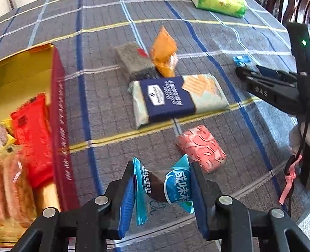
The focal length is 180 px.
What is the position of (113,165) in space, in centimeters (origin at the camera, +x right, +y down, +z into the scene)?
(-4.5, 4.2, 18.5)

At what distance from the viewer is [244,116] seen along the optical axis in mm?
230

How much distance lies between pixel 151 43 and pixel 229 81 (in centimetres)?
14.1

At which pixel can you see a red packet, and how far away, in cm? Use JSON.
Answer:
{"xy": [33, 133], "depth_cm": 17.3}

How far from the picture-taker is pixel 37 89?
0.216 m

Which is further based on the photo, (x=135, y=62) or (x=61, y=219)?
(x=135, y=62)

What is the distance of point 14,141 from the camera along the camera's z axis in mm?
163

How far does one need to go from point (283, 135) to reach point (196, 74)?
16.6 cm

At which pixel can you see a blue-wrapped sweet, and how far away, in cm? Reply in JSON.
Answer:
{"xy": [165, 185], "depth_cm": 10.5}

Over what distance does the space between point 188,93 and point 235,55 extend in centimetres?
15.4

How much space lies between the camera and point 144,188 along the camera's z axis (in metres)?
0.109

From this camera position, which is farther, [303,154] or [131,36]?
[131,36]

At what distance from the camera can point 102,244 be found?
55 millimetres

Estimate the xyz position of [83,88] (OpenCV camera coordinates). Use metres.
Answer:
(-0.096, -0.049, 0.222)

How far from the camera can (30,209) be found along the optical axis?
13.2 centimetres

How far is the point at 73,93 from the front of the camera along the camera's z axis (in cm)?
21.9

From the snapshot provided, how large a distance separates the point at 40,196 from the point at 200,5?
47.5 centimetres

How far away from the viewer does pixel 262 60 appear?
0.299 metres

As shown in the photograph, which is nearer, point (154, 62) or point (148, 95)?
point (148, 95)

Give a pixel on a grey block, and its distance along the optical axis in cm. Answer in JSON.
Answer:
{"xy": [133, 60], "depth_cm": 22.0}
